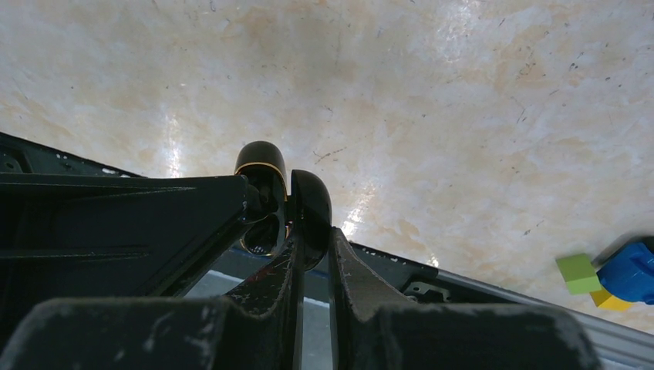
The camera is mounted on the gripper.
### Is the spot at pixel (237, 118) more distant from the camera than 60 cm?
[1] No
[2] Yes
[1] No

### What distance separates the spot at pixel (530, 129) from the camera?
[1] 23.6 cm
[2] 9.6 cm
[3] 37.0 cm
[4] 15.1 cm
[1] 23.6 cm

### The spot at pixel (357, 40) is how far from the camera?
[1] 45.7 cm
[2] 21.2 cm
[2] 21.2 cm

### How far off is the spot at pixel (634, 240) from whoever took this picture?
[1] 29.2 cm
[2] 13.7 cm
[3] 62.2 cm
[1] 29.2 cm

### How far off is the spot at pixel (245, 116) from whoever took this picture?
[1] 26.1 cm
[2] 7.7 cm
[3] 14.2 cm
[1] 26.1 cm

